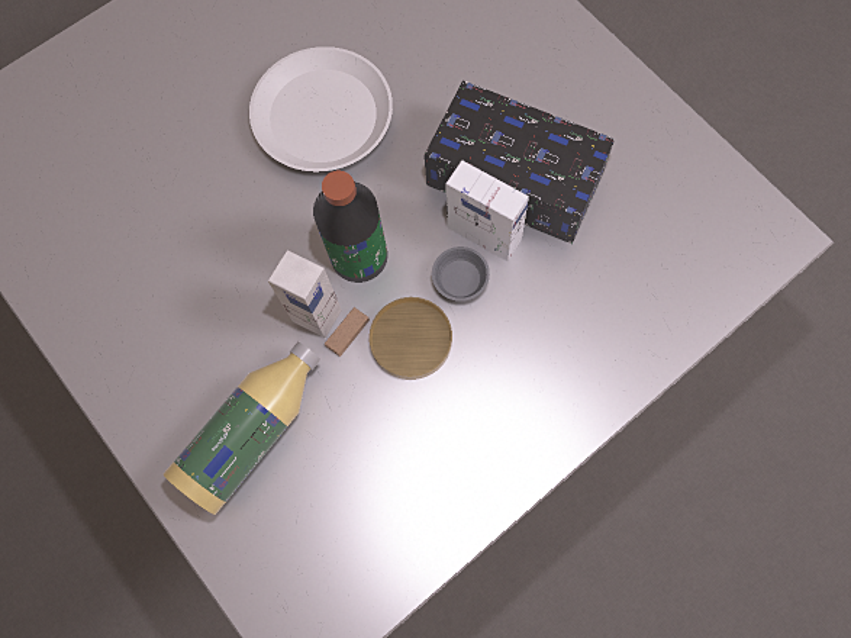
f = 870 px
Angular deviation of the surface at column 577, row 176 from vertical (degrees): 90
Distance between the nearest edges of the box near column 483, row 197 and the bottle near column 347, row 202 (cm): 7
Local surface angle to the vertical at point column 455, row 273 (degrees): 90
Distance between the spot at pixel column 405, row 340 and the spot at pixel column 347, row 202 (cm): 19
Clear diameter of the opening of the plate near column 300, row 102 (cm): 16
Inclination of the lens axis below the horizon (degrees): 72
